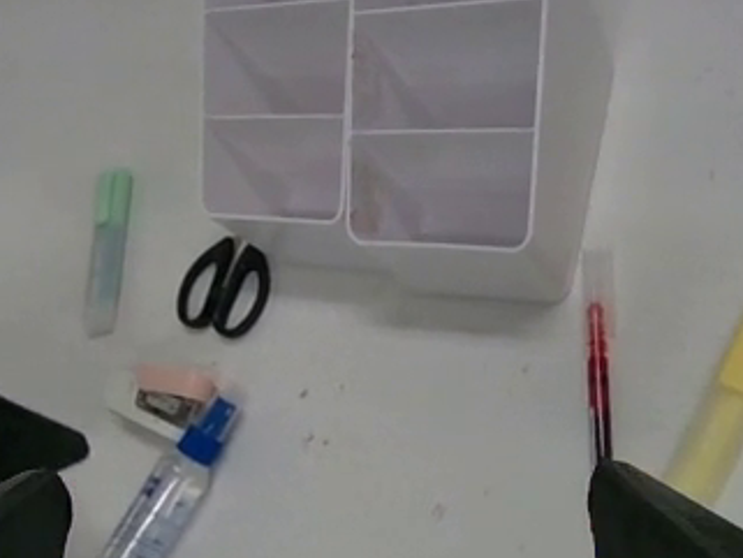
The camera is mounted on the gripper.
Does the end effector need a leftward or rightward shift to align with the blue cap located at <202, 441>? left
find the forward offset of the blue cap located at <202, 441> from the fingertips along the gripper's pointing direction 22.0 centimetres
